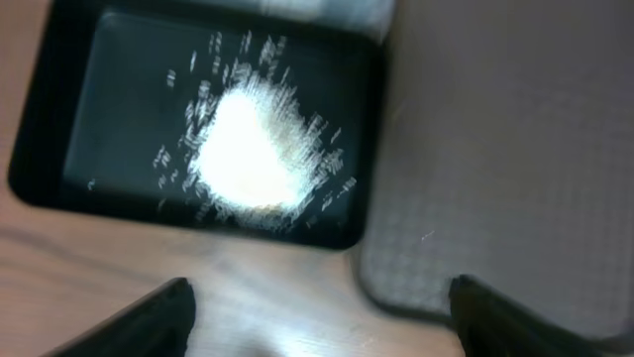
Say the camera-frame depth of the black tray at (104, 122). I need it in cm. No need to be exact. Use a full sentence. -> In camera coordinates, the black tray at (104, 122) has a depth of 28 centimetres.
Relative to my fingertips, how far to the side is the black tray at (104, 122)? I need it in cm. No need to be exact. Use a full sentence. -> In the left-right direction, the black tray at (104, 122) is displaced from the claw by 19 centimetres left.
